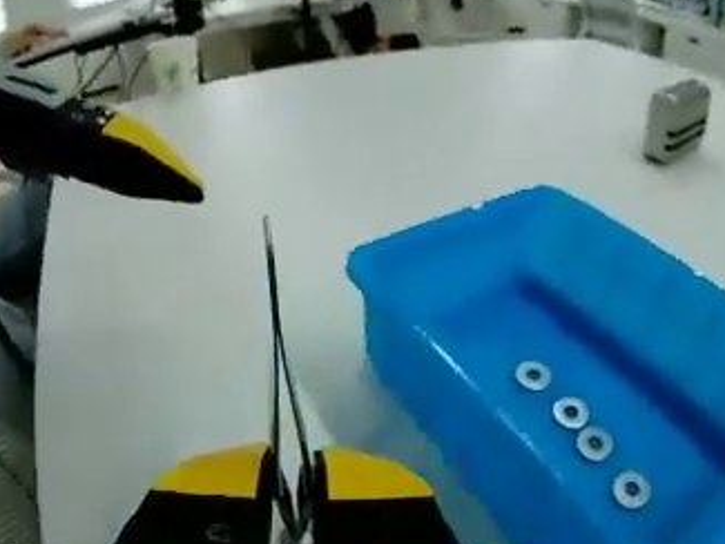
### What distance separates the surface at (x=511, y=395) from the camera, in cm?
18.4cm.

### Compared with the surface at (x=355, y=496), is the surface at (x=59, y=458) closer to the camera?
No.

### Determine whether the surface at (x=210, y=498) is positioned at a distance of less than 20cm from the camera.
Yes.

### Report the depth value at the surface at (x=197, y=206). I need it in cm.
32.4cm.

### How much distance lies between the surface at (x=197, y=206) and the surface at (x=355, y=496), point to point, in cm?
28.1cm.

### how far away is the surface at (x=14, y=531) from the camera in this shot
I need it in cm.
12.4cm.

### So is the surface at (x=511, y=132) further from the camera than 20cm, would you say?
Yes.

